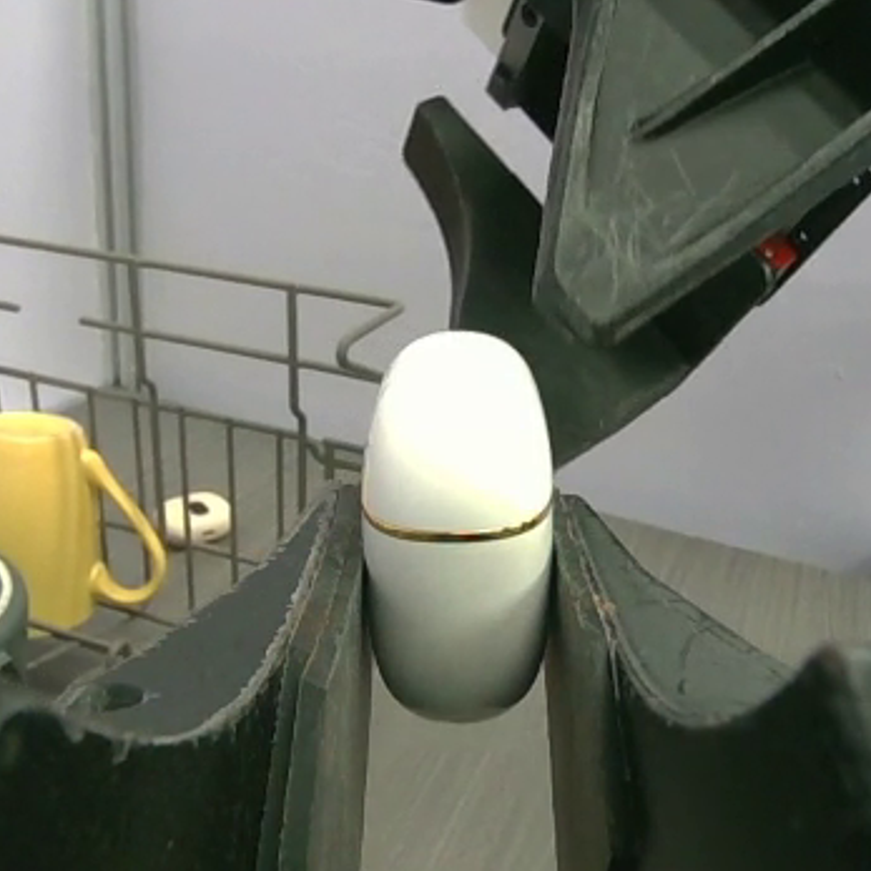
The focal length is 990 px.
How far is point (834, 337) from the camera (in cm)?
73.5
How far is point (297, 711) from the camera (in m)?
0.081
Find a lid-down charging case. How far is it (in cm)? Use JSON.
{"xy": [460, 450], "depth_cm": 11.1}
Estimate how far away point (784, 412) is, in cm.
76.5
